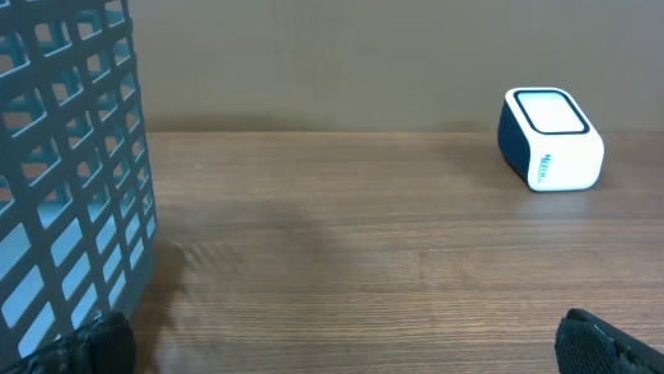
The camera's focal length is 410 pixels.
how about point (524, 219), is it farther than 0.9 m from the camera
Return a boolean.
false
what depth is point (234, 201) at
I'd say 46.1 cm.
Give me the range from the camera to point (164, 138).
Around 61.0 cm.
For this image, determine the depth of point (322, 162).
About 53.9 cm.
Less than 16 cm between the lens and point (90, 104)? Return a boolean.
false
